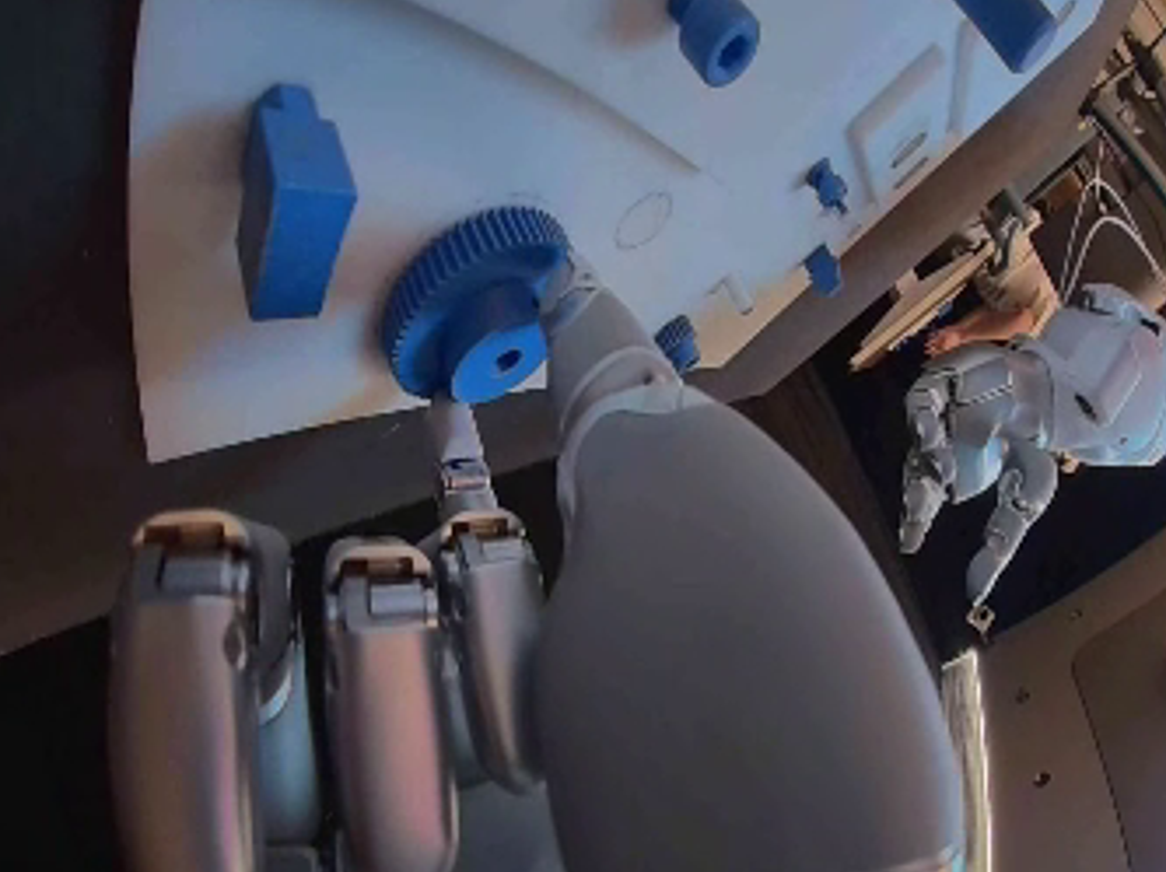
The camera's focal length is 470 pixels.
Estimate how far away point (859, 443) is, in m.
2.25
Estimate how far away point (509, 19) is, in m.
0.06
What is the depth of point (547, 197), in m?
0.12
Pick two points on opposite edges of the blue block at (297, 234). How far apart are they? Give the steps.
Real size ≈ 3.3 cm
Opposite edges: (297, 85), (297, 316)
Size in pixels = 316 - 85 = 231 px
